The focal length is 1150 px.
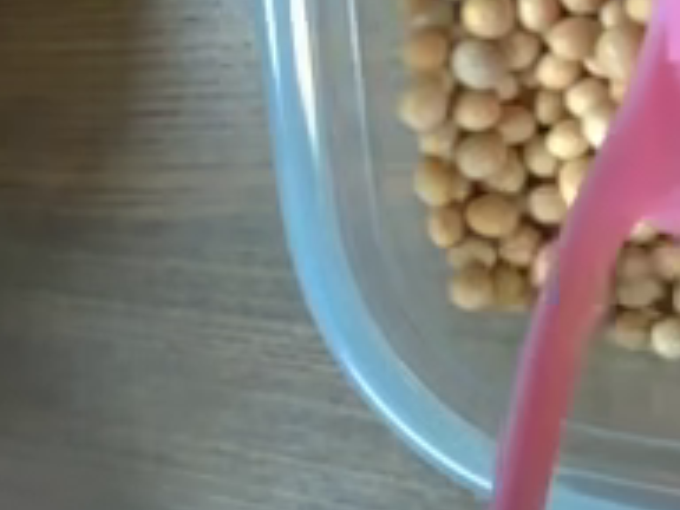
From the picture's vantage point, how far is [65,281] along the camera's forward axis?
270 millimetres

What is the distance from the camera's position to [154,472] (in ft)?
0.898

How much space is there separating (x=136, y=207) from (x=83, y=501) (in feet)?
0.258

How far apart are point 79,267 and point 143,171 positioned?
1.22 inches

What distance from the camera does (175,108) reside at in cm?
24.1

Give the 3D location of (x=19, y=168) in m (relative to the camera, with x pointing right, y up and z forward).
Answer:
(-0.070, 0.020, 0.267)

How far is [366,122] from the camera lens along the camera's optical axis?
143mm

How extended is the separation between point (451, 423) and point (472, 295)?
1.6 cm

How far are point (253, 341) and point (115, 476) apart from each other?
57mm

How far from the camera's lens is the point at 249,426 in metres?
0.256

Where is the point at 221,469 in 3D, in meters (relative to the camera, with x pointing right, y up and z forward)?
(-0.025, -0.047, 0.263)

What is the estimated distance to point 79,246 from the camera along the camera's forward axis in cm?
26.5

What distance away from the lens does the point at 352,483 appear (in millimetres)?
246

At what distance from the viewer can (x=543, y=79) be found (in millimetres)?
140

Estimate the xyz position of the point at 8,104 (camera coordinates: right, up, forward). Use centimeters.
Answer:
(-7.2, 3.3, 26.3)

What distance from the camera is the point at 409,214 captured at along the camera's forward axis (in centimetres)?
14.7
